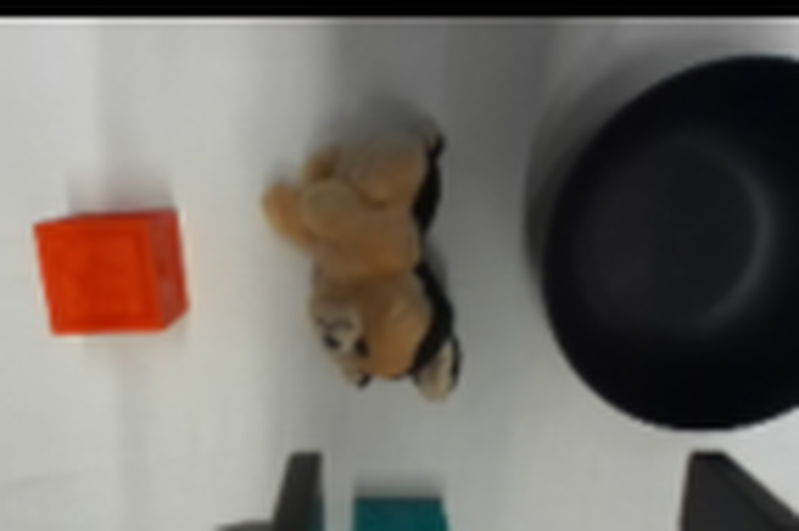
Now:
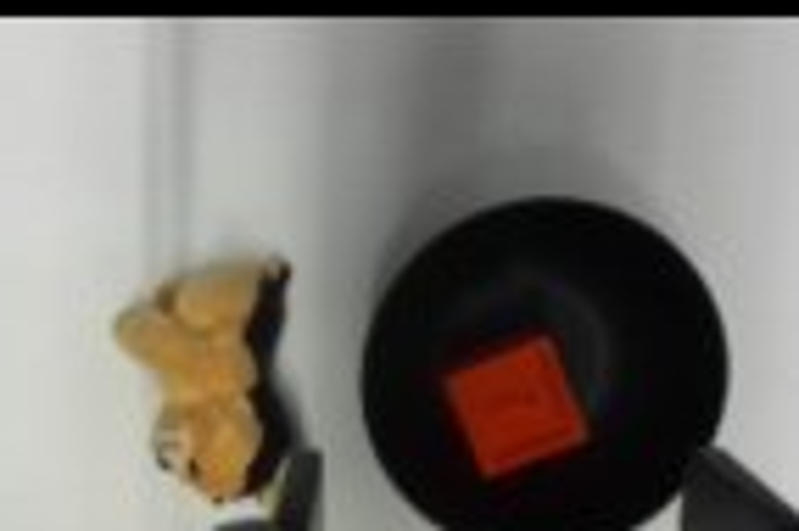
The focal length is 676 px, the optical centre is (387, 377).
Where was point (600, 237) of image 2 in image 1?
[794, 99]
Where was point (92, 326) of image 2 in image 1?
[231, 203]
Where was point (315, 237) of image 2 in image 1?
[470, 104]
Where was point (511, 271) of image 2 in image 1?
[678, 140]
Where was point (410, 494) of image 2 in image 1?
[583, 370]
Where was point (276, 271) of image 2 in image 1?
[433, 141]
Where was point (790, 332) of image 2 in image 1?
out of view
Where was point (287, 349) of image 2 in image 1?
[436, 226]
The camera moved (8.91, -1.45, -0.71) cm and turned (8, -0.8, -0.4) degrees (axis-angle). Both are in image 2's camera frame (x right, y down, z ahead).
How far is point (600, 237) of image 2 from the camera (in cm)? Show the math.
In image 1: (794, 99)
Lens distortion: small
Without the rotation = (794, 99) rotated by (-8, 0.8, 0.4) degrees = (790, 205)
Parallax in x = 790 - 600 = 190 px
Pixels from centre = 790 - 387 = 403 px
Depth = (focal length · move right - pixels from centre · move ahead) / parallax = (676 · 8.91 - 403 · (-0.71)) / 190 = (6023.16 - (-286.13)) / 190 = 6309.29 / 190 = 33.2 cm
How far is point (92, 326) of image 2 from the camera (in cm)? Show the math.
In image 1: (231, 203)
Lens distortion: small
Without the rotation = (231, 203) rotated by (-8, 0.8, 0.4) degrees = (246, 300)
Parallax in x = 246 - 92 = 154 px
Pixels from centre = 246 - 387 = -141 px
Depth = (focal length · move right - pixels from centre · move ahead) / parallax = (676 · 8.91 - (-141) · (-0.71)) / 154 = (6023.16 - 100.11) / 154 = 5923.05 / 154 = 38.5 cm
